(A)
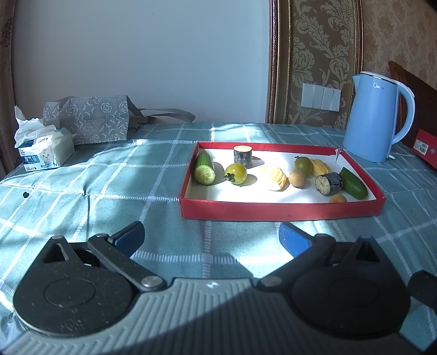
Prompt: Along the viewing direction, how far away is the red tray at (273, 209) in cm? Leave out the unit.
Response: 24.2

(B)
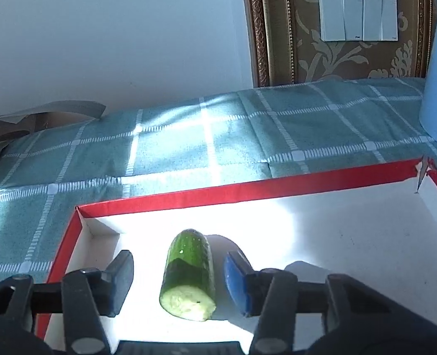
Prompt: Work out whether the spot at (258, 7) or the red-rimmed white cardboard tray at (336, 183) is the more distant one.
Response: spot at (258, 7)

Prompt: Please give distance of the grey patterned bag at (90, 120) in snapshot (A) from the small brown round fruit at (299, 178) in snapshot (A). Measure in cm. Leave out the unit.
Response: 51.5

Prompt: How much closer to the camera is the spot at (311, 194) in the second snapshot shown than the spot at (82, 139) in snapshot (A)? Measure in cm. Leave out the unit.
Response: 20.6

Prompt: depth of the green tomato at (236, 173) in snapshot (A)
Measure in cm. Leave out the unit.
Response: 31.0

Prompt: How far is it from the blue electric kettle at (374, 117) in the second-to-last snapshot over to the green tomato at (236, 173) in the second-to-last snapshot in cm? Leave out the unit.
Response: 41.5

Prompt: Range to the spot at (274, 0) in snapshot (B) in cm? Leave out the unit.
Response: 43.9

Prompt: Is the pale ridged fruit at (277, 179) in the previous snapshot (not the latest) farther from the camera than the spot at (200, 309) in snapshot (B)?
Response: yes

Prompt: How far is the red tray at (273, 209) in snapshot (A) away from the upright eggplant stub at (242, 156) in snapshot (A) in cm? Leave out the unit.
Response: 14.0

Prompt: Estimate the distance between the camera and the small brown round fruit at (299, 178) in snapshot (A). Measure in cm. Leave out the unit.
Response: 30.9

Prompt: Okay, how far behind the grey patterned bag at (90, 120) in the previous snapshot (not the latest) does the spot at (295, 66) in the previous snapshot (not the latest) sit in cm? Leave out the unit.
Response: 13.2

